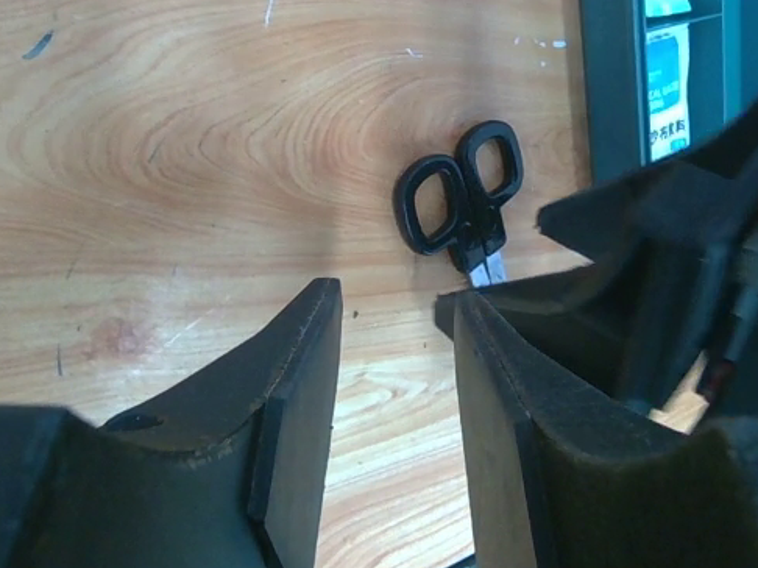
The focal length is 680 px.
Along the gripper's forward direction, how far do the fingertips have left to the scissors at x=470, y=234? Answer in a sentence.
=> Looking down the gripper's axis, the fingertips are behind the scissors at x=470, y=234 by 7.0 centimeters.
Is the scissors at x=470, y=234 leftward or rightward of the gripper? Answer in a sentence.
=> To center on the scissors at x=470, y=234, the arm must translate right.
